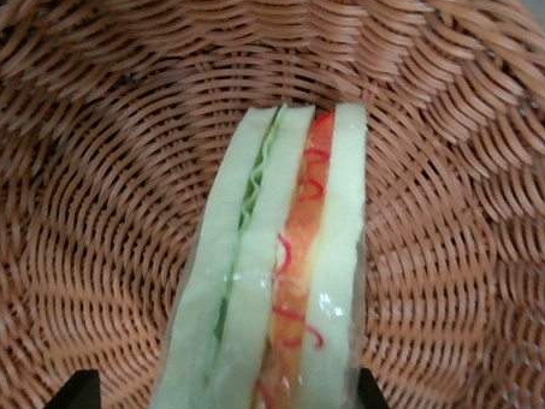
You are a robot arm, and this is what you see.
* **greater camera distance (point (x=104, y=227), point (x=231, y=282)):** Point (x=104, y=227)
* **line length point (x=65, y=241) to point (x=231, y=282):** 11.9 centimeters
* **point (x=313, y=284) distance to camera:** 13.5 centimeters
